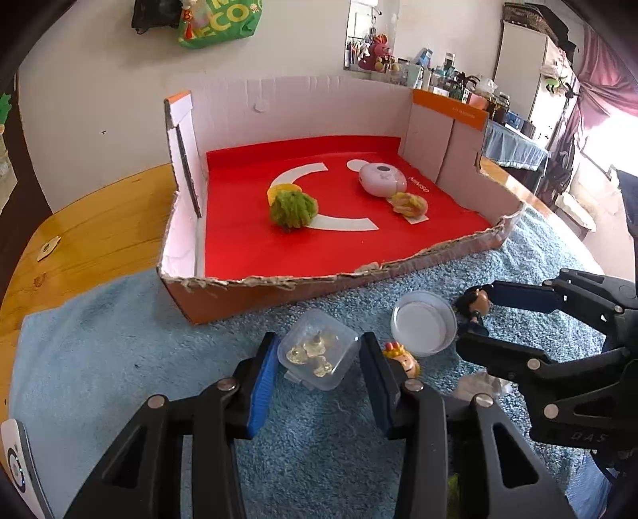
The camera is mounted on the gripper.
Estimate the distance that separates point x=373, y=389 and point x=132, y=309.
1: 8.9 cm 2: 16.1 cm 3: 29.1 cm 4: 52.6 cm
-> 2
As seen in the photo, which lies farther from the camera: point x=276, y=478 or point x=327, y=92?
1: point x=327, y=92 2: point x=276, y=478
-> 1
What's the depth to point x=373, y=389?
1: 32.8 cm 2: 4.5 cm 3: 16.9 cm 4: 8.7 cm
-> 4
Say the depth of point x=132, y=309.
1: 13.4 cm 2: 6.1 cm 3: 2.8 cm 4: 29.4 cm
-> 1
Point x=327, y=92 is how far from point x=234, y=155?
1: 13.3 cm 2: 7.0 cm
-> 1
